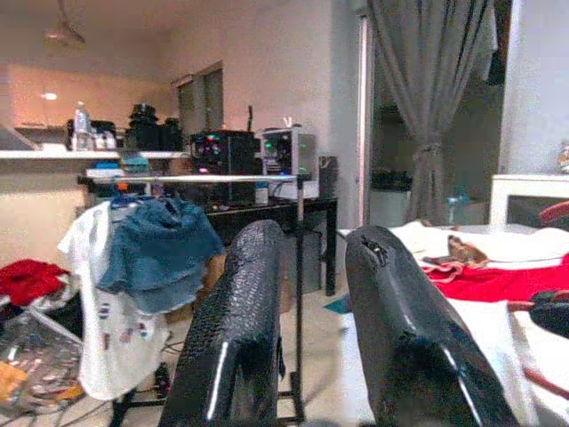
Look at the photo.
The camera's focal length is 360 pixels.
Distance to the spot at pixel x=117, y=296 exceeds distance to the spot at pixel x=223, y=300 by how much? Give it in metres. Answer in a sentence.
The depth offset of the spot at pixel x=117, y=296 relative to the spot at pixel x=223, y=300 is 1.03 m.
From the spot at pixel x=372, y=289, how far is the spot at pixel x=29, y=378? Give it in metres. Reply in plain English.
Straight-line distance, the spot at pixel x=372, y=289 to the spot at pixel x=29, y=378: 1.61 m.
The spot at pixel x=117, y=296 is how far from the spot at pixel x=223, y=300? Give it in metres. Answer in a sentence.
The spot at pixel x=223, y=300 and the spot at pixel x=117, y=296 are 1.17 m apart.
Tell me the distance between the spot at pixel x=461, y=237 and the spot at pixel x=380, y=391. Give it in metres. Answer in a sentence.
Measured point to point, the spot at pixel x=461, y=237 and the spot at pixel x=380, y=391 are 1.13 m apart.
I'd like the distance from the camera to the spot at pixel x=14, y=349. Give it in metres. Answer in a sentence.
The camera's distance to the spot at pixel x=14, y=349 comes out to 1.36 m.
At what distance from the camera does the spot at pixel x=372, y=289 appear? Give it in metres. Answer in a sentence.
The estimated depth of the spot at pixel x=372, y=289 from the camera is 0.08 m.
